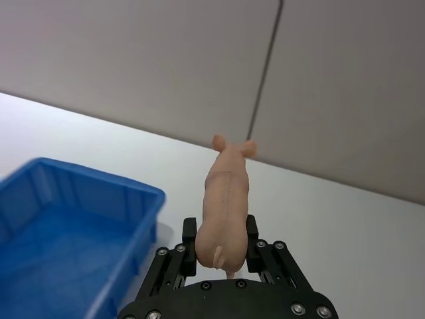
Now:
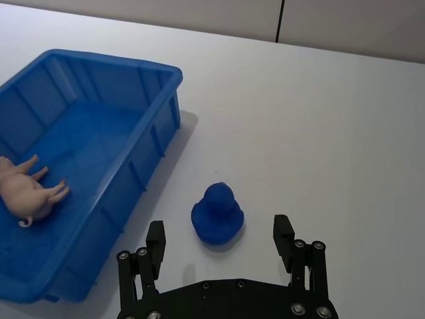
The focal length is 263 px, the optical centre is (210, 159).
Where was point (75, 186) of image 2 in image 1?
[36, 309]
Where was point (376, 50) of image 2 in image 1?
[325, 175]
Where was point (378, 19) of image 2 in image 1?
[325, 153]
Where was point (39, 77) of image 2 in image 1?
[21, 184]
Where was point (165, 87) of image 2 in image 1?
[150, 210]
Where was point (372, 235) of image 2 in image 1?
out of view
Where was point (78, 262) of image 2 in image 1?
out of view
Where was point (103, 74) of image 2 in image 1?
[88, 185]
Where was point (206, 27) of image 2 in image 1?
[184, 137]
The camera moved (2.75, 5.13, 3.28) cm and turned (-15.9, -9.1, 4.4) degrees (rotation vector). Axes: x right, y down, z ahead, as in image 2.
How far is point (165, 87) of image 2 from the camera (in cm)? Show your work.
Same point in image 1: (150, 210)
Lens distortion: small
With the camera's turn undone = (150, 210) rotated by (15.9, 9.1, -4.4) degrees = (195, 139)
Parallax in y = 139 - 87 = 52 px
Pixels from centre = 139 - 159 = -20 px
Depth = (focal length · move down - pixels from centre · move ahead) / parallax = (263 · 5.13 - (-20) · 3.28) / 52 = (1349.19 - (-65.6)) / 52 = 1414.79 / 52 = 27.2 cm
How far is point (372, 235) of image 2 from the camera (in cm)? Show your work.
Same point in image 1: out of view, so can't triangulate
Estimated depth ≈ 23.9 cm
